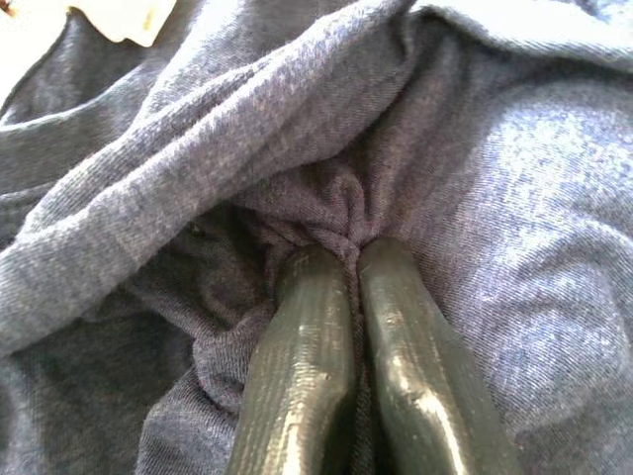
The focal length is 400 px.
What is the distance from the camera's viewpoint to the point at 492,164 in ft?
0.32

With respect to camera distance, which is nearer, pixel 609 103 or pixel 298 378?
pixel 298 378

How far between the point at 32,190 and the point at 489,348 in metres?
0.10

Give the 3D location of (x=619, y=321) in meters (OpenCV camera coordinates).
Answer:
(0.056, 0.016, 0.074)

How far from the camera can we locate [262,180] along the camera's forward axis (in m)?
0.08

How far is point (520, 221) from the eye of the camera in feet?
0.27

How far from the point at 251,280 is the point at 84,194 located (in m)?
0.04

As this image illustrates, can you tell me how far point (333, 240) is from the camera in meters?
0.10

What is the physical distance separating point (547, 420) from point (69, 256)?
0.08 m

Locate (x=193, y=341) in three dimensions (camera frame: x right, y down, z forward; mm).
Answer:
(-27, 24, 86)

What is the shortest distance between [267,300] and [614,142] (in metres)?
0.08

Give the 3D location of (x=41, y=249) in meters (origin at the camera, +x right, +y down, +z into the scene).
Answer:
(-0.041, 0.003, 0.059)

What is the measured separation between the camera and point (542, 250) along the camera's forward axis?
0.254ft

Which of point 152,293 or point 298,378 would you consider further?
point 152,293

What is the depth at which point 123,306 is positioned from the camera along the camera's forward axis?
0.280ft

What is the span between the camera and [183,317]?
8.2 centimetres

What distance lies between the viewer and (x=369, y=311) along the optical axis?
73 millimetres

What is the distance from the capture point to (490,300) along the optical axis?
0.08 meters

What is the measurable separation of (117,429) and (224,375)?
1.09 inches

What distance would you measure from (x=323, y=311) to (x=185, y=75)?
60 millimetres
